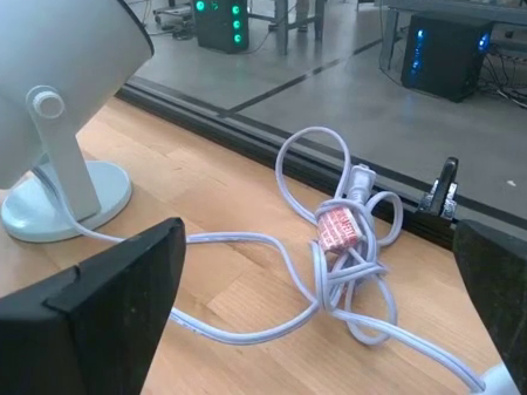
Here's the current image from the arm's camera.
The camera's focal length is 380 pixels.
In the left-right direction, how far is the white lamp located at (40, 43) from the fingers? I'd say 6.5 inches to the left.
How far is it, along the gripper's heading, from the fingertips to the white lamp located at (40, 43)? Approximately 6.2 inches.
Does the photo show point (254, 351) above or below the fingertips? Point (254, 351) appears below the fingertips in the photo.
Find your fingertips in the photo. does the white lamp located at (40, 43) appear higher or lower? The white lamp located at (40, 43) is higher in the photo.
